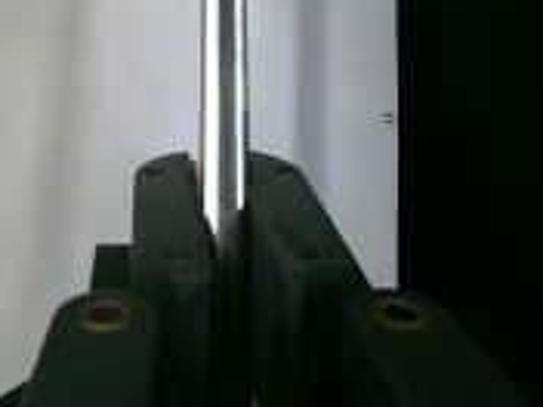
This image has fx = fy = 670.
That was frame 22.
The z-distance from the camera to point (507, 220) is 21.0 cm.
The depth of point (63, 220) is 14.7 cm.
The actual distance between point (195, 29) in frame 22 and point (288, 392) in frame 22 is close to 10.6 cm.
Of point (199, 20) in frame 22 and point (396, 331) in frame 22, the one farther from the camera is point (199, 20) in frame 22.
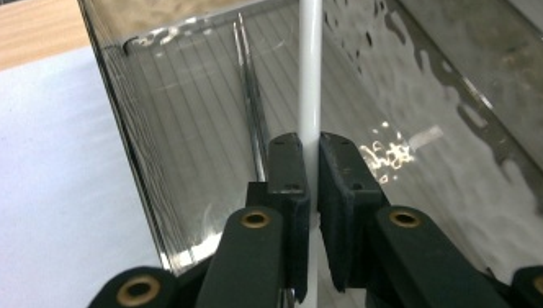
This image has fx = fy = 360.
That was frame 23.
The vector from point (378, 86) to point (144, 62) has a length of 16.6 cm.
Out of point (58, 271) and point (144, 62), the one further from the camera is point (144, 62).
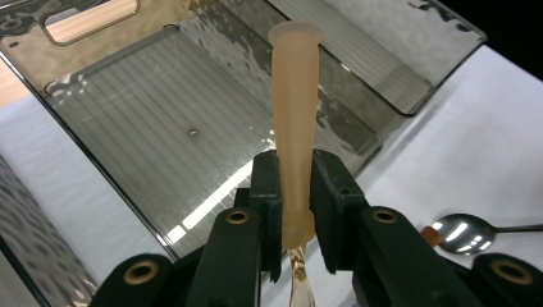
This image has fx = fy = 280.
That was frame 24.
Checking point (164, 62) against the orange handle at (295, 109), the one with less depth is the orange handle at (295, 109).
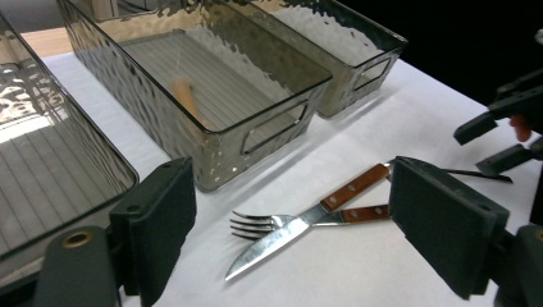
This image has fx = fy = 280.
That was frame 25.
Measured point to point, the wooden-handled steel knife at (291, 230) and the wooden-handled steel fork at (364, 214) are 7.2 cm apart.
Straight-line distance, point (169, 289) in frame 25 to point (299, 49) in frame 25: 27.3 cm.
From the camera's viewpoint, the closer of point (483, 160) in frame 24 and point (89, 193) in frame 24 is point (89, 193) in frame 24.
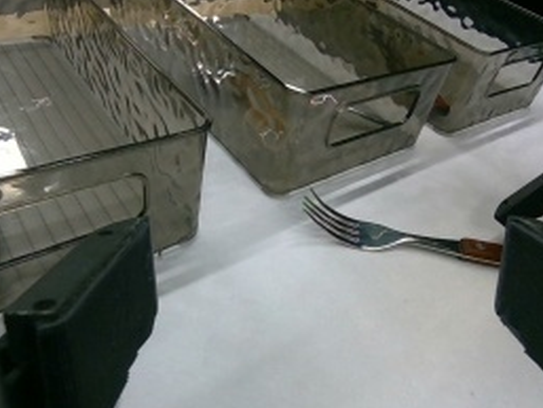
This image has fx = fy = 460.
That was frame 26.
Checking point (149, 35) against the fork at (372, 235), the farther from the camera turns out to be point (149, 35).
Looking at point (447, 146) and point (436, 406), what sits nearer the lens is point (436, 406).
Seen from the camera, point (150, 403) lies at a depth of 19.0 cm.
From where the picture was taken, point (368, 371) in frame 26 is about 21.6 cm away.
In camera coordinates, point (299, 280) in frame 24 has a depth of 9.2 cm.
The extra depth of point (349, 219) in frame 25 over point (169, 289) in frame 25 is 6.0 cm.
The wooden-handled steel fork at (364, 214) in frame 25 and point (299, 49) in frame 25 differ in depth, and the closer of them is the wooden-handled steel fork at (364, 214) in frame 25.
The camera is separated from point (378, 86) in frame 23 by 23.4 cm.
